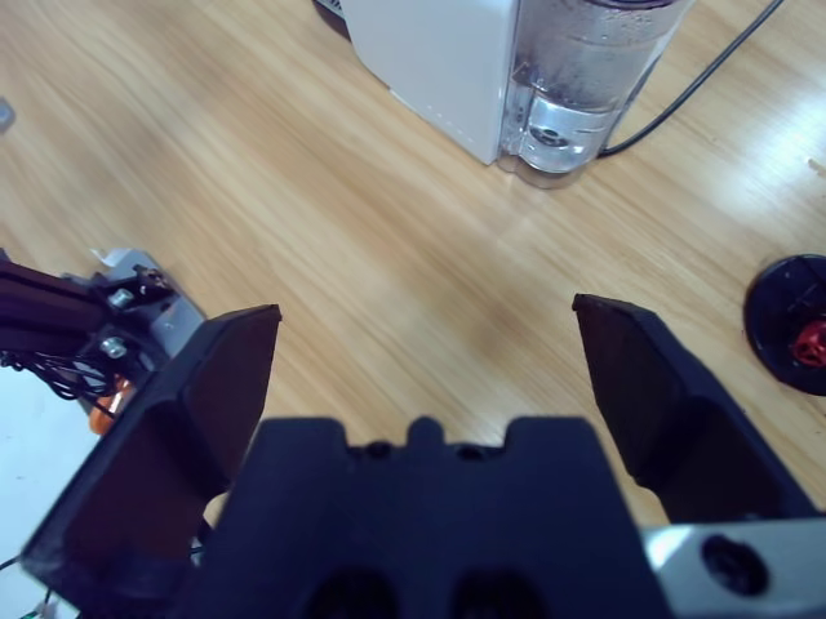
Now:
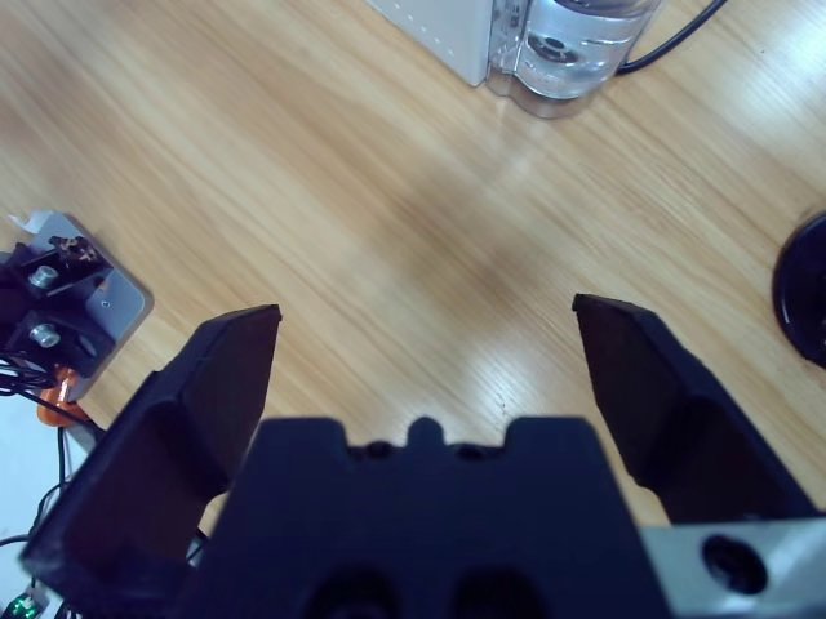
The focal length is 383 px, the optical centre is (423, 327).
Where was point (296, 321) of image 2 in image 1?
[333, 344]
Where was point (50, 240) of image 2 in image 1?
[134, 267]
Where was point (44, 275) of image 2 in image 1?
[122, 296]
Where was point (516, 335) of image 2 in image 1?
[525, 360]
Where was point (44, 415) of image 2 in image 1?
[95, 422]
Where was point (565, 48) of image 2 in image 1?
[559, 136]
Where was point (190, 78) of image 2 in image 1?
[262, 153]
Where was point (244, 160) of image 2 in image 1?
[300, 215]
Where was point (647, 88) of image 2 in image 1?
[623, 167]
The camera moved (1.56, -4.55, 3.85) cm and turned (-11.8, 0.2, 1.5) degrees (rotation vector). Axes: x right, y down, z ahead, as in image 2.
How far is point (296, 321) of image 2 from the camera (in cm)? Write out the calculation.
Same point in image 1: (333, 344)
Lens distortion: small
With the camera's turn undone = (333, 344) rotated by (11.8, -0.2, -1.5) degrees = (330, 267)
Shift in y = 267 - 321 = -54 px
Pixels from centre = 267 - 327 = -60 px
Depth = (focal length * move down - pixels from centre * move ahead) / shift = (383 * (-4.55) - (-60) * 3.85) / (-54) = (-1742.65 - (-231)) / (-54) = -1511.65 / (-54) = 28.0 cm
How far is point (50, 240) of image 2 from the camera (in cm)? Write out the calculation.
Same point in image 1: (134, 267)
Lens distortion: too large to triangulate
Estimated depth ≈ 25.3 cm
